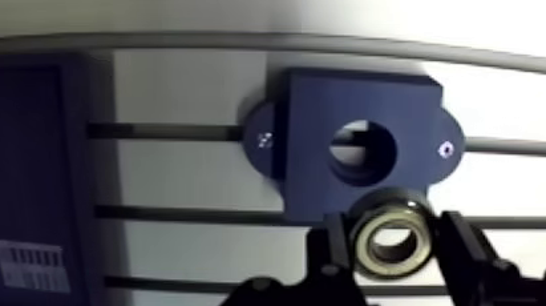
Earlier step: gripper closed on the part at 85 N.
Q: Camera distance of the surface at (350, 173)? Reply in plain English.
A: 26.4 centimetres.
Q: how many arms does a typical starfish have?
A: five
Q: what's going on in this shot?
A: A black gripper is holding a ring-shaped metal bearing near a dark blue block with a round hole, with grey bars running behind it and another dark blue object at the left.
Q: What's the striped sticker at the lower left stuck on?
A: the dark blue object at the left edge
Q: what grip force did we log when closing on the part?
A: 85 N
